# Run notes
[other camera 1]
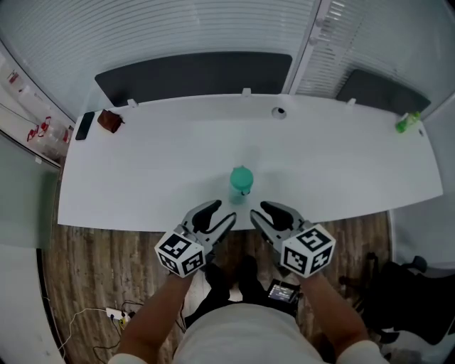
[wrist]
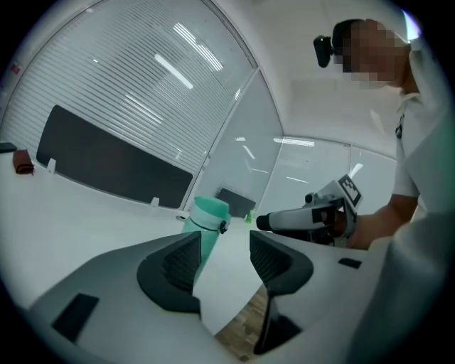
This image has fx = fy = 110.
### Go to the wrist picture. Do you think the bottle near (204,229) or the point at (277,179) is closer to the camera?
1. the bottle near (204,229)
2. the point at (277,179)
1.

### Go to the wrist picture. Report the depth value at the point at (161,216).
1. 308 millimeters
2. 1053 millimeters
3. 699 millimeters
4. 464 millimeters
4.

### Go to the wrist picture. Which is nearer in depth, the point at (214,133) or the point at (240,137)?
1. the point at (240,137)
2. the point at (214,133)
2.

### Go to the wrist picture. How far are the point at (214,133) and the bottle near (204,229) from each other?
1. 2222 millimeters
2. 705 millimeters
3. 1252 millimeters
2.

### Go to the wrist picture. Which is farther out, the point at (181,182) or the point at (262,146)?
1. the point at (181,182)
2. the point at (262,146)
2.

